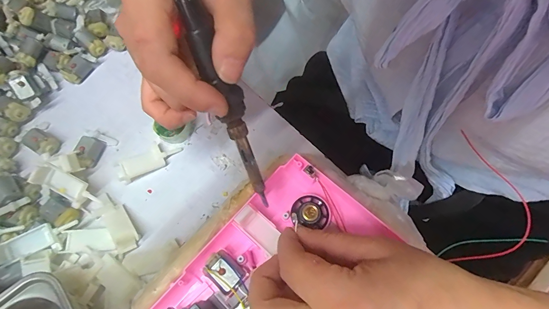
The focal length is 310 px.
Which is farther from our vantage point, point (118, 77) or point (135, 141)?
point (118, 77)

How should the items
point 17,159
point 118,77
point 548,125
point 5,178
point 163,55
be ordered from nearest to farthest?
point 163,55, point 548,125, point 5,178, point 17,159, point 118,77

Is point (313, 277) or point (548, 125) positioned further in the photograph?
point (548, 125)

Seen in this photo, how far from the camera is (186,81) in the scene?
0.161m

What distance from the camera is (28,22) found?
1.061 feet

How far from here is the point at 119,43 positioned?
33.2cm

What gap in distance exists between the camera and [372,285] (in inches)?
5.72

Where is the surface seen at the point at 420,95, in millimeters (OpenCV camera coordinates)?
(108, -44, 229)

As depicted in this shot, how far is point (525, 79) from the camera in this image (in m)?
0.178

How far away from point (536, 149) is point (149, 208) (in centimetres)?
29.6

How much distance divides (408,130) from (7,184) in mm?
330

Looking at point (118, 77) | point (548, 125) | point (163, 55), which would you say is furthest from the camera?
point (118, 77)

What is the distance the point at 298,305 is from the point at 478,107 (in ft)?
0.581

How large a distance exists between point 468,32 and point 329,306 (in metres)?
0.182

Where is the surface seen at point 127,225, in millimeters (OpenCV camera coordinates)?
(-125, 60, 263)

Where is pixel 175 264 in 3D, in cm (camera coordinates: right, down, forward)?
(-7.0, 7.8, 22.0)

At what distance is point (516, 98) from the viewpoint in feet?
0.600

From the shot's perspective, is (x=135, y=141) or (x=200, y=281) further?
(x=135, y=141)

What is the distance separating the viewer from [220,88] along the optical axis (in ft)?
0.594

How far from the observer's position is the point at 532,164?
21.6cm

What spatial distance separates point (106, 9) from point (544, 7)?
1.300 feet

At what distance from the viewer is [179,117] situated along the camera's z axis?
21.5 cm

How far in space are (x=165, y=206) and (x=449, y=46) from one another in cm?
25.4
